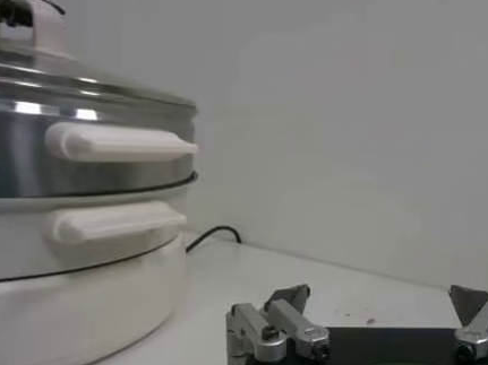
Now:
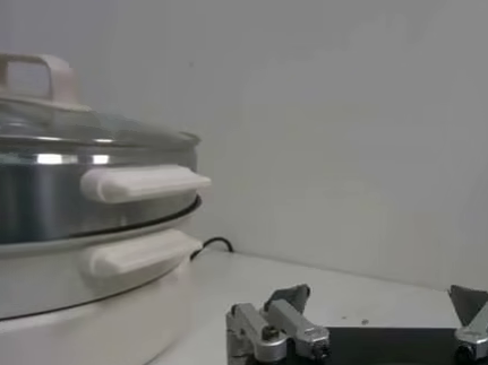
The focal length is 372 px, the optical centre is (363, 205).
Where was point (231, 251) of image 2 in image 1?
[239, 242]
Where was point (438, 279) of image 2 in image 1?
[456, 281]
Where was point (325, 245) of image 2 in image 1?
[335, 240]
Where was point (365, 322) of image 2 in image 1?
[370, 321]
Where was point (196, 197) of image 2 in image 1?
[192, 173]
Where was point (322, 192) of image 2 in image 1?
[334, 183]
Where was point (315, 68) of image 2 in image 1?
[331, 51]
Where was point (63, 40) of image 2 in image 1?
[86, 25]
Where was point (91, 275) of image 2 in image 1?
[55, 241]
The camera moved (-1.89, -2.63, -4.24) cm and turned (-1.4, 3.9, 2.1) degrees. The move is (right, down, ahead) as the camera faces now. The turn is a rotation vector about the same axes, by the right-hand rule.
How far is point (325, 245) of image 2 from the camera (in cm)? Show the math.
Same point in image 1: (335, 240)
Lens distortion: small
Corrected for the turn = (335, 240) rotated by (1.4, -3.9, -2.1) degrees = (311, 233)
Disparity in x = 311 - 325 = -14 px
Pixels from centre = 311 - 363 = -52 px
Depth = (focal length · move right - pixels from centre · move ahead) / disparity = (372 · (-1.89) - (-52) · (-4.24)) / (-14) = (-703.08 - 220.48) / (-14) = -923.56 / (-14) = 66.0 cm
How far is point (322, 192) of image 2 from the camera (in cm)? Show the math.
Same point in image 1: (334, 183)
Lens distortion: small
Corrected for the turn = (334, 183) rotated by (1.4, -3.9, -2.1) degrees = (307, 175)
Disparity in y = 175 - 192 = -17 px
Pixels from centre = 175 - 205 = -30 px
Depth = (focal length · move down - pixels from centre · move ahead) / disparity = (372 · (-2.63) - (-30) · (-4.24)) / (-17) = (-978.36 - 127.2) / (-17) = -1105.56 / (-17) = 65.0 cm
